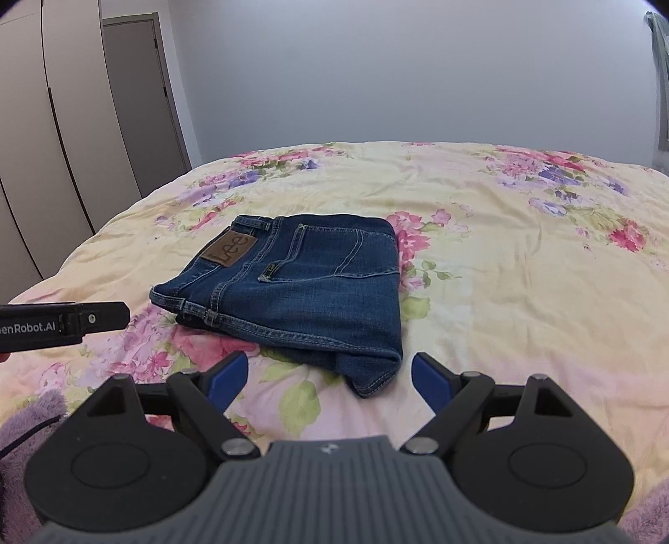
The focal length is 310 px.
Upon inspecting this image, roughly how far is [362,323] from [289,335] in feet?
0.216

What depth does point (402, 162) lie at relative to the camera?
72.5cm

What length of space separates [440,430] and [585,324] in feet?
1.008

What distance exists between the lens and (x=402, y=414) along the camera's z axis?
220 millimetres

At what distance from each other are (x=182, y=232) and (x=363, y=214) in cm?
35.3

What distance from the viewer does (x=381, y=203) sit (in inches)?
21.10

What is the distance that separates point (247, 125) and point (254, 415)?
2.548 metres

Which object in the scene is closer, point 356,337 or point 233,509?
point 233,509

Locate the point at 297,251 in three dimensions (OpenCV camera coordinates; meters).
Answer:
(-0.044, -0.036, 0.398)

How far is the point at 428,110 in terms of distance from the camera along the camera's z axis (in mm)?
1667

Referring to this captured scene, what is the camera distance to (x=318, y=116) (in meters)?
2.010

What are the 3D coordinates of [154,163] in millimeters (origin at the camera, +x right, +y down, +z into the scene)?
(-1511, -990, 2236)

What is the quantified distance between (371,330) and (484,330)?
11.7cm

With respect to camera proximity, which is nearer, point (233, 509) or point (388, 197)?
point (233, 509)

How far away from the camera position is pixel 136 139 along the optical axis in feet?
6.543

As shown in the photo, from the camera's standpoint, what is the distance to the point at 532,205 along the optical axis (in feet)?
1.494

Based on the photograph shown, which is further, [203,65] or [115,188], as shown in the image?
[203,65]

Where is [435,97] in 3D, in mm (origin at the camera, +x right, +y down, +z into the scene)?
(634, -1111, 1604)

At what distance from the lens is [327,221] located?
0.436 m

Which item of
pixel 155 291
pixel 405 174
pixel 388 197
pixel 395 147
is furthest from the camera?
pixel 395 147

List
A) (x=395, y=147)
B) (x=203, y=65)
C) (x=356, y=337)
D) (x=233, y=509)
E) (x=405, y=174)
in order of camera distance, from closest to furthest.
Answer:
1. (x=233, y=509)
2. (x=356, y=337)
3. (x=405, y=174)
4. (x=395, y=147)
5. (x=203, y=65)

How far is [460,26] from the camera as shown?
126.5 cm

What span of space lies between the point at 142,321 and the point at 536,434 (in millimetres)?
416
